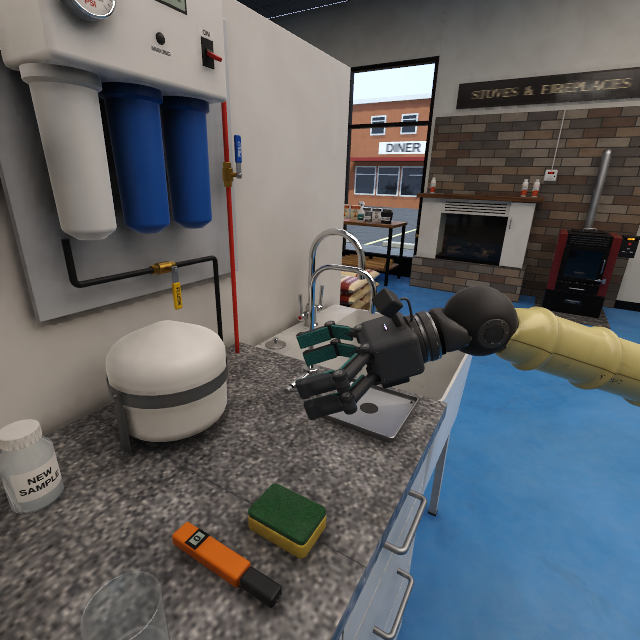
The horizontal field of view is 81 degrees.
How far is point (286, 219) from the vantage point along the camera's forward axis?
1.24 meters

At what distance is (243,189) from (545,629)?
168.5 cm

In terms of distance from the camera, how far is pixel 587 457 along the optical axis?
6.651ft

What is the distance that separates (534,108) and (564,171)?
0.82m

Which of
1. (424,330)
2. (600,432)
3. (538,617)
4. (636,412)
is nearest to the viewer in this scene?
(424,330)

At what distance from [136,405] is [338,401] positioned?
0.39 metres

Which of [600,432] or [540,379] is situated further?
[540,379]

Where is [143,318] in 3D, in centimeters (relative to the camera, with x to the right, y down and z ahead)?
(-39.7, -0.3, 84.5)

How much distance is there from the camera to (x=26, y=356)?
65.8 centimetres

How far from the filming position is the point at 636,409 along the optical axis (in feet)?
8.15

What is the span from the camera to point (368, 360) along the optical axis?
0.43 m

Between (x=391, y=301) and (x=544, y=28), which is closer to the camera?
(x=391, y=301)

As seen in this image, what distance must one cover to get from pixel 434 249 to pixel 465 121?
1643mm

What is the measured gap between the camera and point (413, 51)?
4.90m

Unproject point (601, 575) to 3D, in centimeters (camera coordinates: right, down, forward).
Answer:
(105.8, 96.0, 141.0)

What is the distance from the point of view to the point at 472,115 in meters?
4.76

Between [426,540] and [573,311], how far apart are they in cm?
380.6

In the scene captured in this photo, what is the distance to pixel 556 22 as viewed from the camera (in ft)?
13.54

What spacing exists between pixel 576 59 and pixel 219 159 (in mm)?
5087

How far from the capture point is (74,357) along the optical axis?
28.72 inches

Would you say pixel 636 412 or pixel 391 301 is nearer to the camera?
pixel 391 301

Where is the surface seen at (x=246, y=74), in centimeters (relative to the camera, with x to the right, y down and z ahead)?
(-18.9, -63.1, 96.4)

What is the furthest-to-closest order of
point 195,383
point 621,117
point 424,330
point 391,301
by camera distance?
point 621,117 > point 195,383 > point 424,330 > point 391,301
